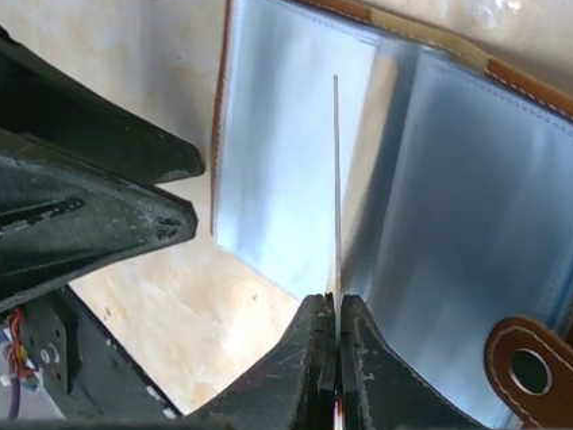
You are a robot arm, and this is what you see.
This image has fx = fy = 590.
Depth estimate for point [375, 199], please. Measure in m.
Its depth is about 0.162 m.
How much distance lies between point [375, 199] and point [257, 103], point to point? Measure in m.
Close to 0.052 m.
What's the 3D distance point [519, 367] to point [333, 422]? Measure in m.
I get 0.039 m.
Give the depth of point [519, 367] relative to the camera. Measure in m.
Roughly 0.111 m.
In the actual world, point [518, 326] is how far from point [127, 80]? Measure in m.
That's roughly 0.212 m.
Distance of point [518, 326] from camera < 0.08 m?
No
What's the distance from my viewpoint to point [170, 361]? Measure in m.
The depth is 0.310 m.
